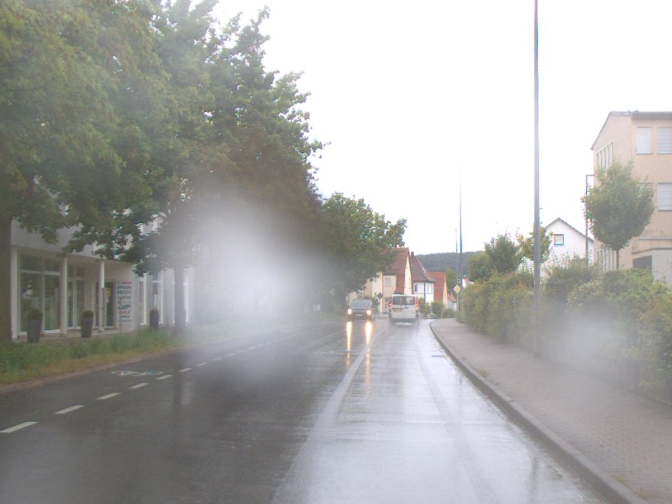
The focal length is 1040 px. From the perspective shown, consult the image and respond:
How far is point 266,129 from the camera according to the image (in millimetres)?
34840

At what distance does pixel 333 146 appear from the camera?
38.0 metres

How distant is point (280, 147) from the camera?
1387 inches

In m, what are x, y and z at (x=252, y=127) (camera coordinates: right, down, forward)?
(-2.75, -3.92, 34.99)

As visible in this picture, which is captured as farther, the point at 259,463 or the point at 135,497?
the point at 259,463

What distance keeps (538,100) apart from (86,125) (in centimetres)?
1389

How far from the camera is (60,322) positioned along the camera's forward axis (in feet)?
134

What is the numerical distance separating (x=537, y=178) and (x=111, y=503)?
19107mm

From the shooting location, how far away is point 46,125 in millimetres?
14254

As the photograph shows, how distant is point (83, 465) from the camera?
949cm

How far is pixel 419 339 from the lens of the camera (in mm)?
62066

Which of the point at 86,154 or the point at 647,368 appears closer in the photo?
the point at 647,368

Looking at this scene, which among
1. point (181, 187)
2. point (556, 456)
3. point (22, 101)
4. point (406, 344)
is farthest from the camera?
point (406, 344)

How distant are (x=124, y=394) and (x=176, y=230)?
18006mm

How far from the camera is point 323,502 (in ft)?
25.8

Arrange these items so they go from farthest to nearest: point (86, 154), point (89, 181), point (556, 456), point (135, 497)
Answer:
point (89, 181) → point (86, 154) → point (556, 456) → point (135, 497)

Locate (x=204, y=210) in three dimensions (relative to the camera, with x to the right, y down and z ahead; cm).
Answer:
(-443, -131, 3549)

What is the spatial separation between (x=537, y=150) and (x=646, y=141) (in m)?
40.0

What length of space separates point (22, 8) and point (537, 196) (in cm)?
1729

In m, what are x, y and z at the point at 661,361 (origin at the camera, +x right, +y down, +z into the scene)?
(4.51, 1.45, 14.15)

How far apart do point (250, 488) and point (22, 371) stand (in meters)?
11.9

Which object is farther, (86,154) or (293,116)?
(293,116)

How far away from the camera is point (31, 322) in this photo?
3583 cm
